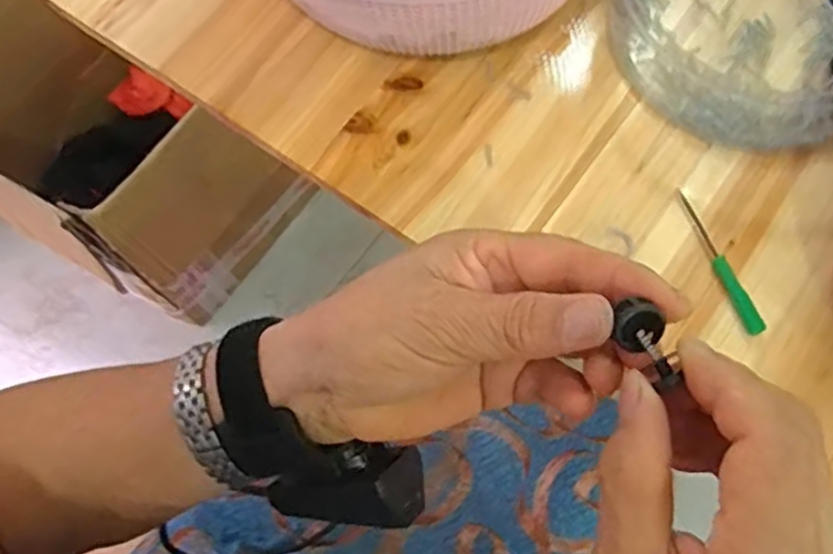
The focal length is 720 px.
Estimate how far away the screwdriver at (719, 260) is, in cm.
41.3
